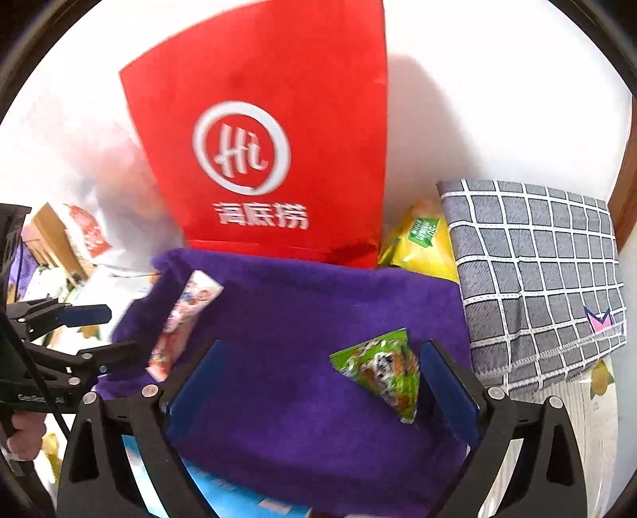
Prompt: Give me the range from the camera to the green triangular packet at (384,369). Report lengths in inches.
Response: About 6.3 inches.

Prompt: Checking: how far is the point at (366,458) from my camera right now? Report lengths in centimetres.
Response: About 14.8 centimetres.

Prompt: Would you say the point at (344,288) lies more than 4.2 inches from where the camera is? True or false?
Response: True.

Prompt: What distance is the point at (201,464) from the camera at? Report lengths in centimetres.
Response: About 13.3 centimetres.

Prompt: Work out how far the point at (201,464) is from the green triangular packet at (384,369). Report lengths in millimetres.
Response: About 167 millimetres.

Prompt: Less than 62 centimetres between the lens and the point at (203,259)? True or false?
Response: True.

